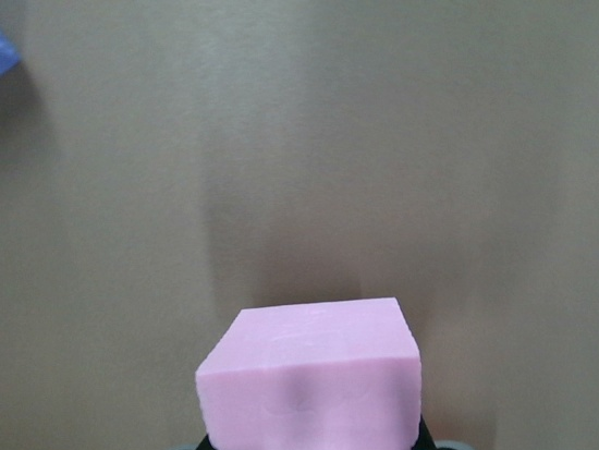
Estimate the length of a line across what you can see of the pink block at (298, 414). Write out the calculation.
True size ≈ 5.9 cm
Edges: (203, 419), (420, 408)
Size in pixels = √((420 - 203)² + (419 - 408)²) = 217 px
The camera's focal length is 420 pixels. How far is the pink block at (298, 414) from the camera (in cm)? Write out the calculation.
Distance from the camera = focal length × true size / size in pixels = 420 × 5.9 / 217 = 11.4 cm
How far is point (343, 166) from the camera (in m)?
0.171
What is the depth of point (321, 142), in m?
0.169
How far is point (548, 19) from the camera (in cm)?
16.3
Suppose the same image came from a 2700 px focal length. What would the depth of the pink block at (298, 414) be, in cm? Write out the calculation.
Distance from the camera = focal length × true size / size in pixels = 2700 × 5.9 / 217 = 73.4 cm
